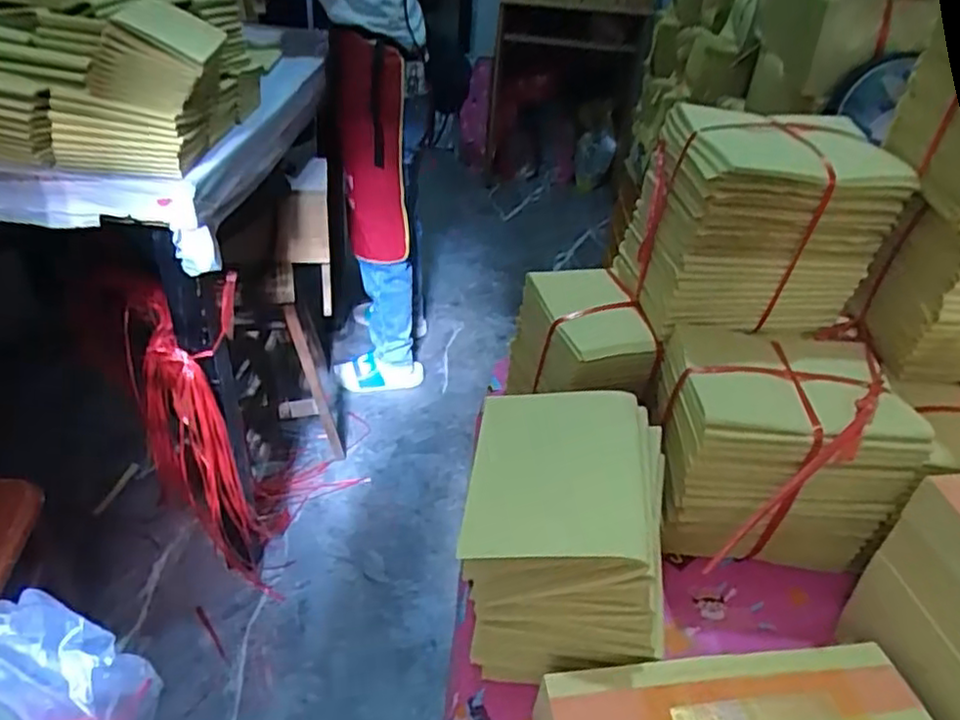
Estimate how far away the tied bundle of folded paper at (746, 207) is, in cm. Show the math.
Endpoints: (630, 220), (897, 220)
Real size ~ 22.7 cm
Apparent size = 897 - 630 = 267 px
Focal length ~ 690 px
Distance from the camera = focal length * real size / apparent size = 690 * 22.7 / 267 = 58.7 cm
